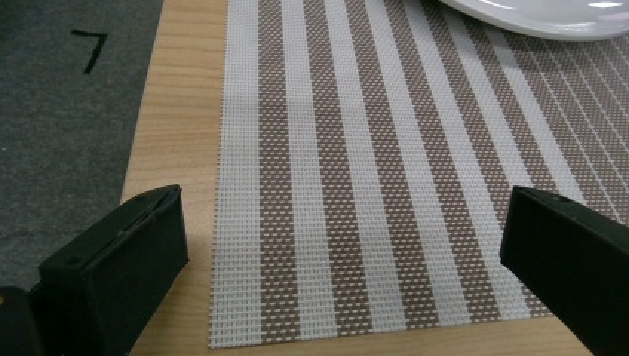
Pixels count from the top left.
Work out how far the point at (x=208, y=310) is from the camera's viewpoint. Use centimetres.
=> 9.4 centimetres from the camera.
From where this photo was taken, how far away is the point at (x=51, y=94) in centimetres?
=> 83.3 centimetres or so.
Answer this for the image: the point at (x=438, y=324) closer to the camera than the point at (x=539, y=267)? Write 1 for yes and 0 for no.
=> 0
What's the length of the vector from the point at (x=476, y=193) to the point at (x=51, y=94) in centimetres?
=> I get 105.6 centimetres.
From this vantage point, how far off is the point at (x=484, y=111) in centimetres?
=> The depth is 14.8 centimetres.
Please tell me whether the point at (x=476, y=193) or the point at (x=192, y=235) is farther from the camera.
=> I think the point at (x=476, y=193).
